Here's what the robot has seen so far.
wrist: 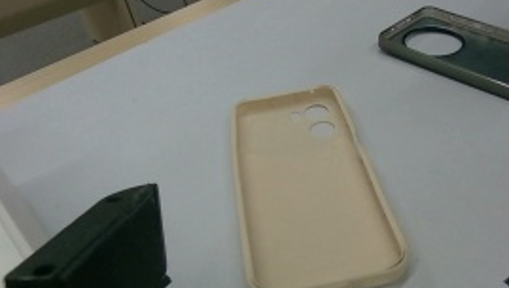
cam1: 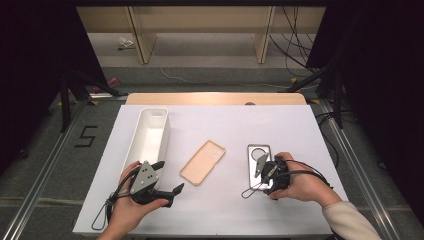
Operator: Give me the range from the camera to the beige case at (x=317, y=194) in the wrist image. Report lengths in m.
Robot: 0.244 metres
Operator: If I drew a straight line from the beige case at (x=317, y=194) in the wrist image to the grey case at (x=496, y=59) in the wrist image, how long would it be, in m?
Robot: 0.202 metres
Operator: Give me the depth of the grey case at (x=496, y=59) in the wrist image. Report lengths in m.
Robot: 0.318 metres
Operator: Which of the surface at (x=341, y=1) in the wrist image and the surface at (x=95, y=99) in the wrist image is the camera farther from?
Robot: the surface at (x=341, y=1) in the wrist image
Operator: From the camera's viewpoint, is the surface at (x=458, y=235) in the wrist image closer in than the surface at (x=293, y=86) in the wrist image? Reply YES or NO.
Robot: YES
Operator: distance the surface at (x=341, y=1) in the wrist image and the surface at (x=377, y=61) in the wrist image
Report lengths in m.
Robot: 0.140 metres
